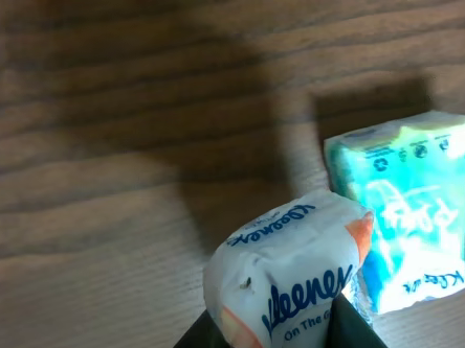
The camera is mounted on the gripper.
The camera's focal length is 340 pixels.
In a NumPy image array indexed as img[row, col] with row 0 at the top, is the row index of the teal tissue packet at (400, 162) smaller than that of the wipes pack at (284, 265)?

Yes.

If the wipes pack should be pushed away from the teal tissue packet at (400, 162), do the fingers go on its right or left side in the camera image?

Right.

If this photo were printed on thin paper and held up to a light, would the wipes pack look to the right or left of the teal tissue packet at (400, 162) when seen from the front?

Left.

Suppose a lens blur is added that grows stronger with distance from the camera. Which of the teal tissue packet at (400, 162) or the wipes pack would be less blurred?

The wipes pack.

